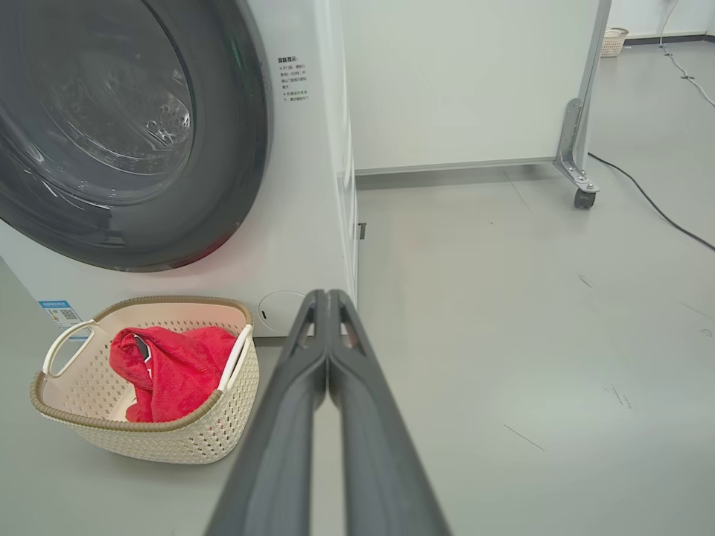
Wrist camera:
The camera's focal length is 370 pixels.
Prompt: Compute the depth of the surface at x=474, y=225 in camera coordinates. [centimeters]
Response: 94.2cm

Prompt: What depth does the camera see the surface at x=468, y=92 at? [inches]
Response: 37.0in

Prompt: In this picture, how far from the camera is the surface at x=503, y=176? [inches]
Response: 44.8in

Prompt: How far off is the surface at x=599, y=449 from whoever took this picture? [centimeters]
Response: 49.5cm

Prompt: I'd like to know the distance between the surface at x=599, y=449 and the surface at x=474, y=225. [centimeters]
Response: 56.0cm

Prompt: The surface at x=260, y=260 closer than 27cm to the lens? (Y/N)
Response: N

